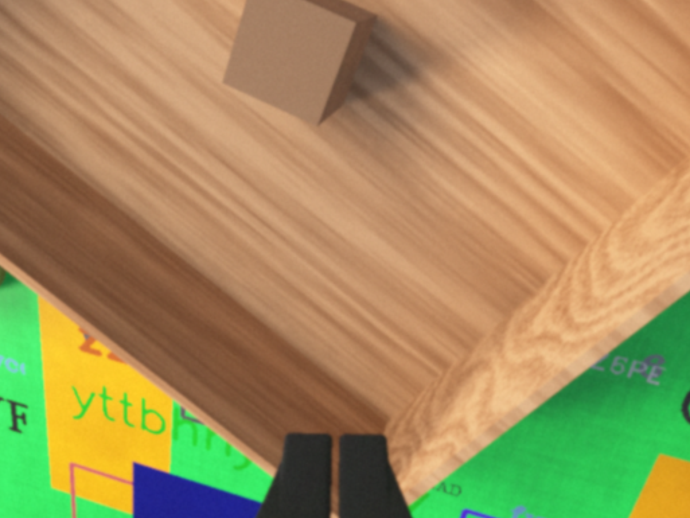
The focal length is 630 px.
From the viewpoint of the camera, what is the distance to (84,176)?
22.9 cm

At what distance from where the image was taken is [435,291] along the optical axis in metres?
0.214

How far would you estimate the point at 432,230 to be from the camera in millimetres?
205

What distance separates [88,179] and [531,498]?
206 mm

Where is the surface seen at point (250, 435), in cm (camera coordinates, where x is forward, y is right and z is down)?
(19.6, -2.9, 5.4)

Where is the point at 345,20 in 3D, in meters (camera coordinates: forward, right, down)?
(0.156, 0.000, -0.060)

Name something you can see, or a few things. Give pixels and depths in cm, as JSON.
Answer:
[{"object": "cube", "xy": [297, 47], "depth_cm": 16.2}, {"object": "bin", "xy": [451, 168], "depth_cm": 19.5}]

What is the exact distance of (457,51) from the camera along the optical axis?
180mm

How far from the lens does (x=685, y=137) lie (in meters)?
0.176

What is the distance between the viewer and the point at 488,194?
19.6cm

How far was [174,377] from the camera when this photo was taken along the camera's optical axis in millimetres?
193

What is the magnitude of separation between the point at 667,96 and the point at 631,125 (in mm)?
12

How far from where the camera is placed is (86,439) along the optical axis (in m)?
0.292
